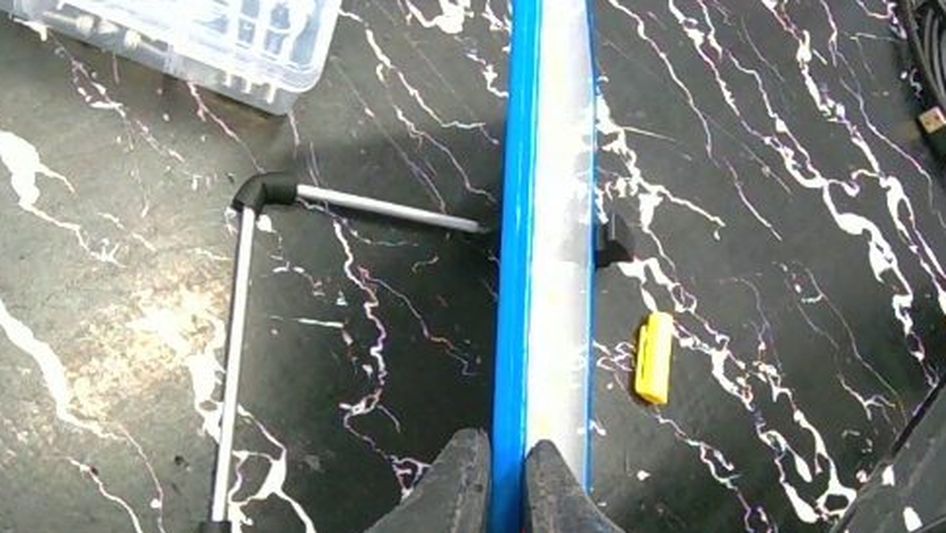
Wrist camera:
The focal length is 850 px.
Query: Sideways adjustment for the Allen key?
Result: My estimate is 10 cm left.
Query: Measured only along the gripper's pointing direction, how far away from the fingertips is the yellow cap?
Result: 17 cm or so.
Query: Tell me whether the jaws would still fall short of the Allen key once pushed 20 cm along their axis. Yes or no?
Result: no
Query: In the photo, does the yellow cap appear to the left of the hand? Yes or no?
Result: no
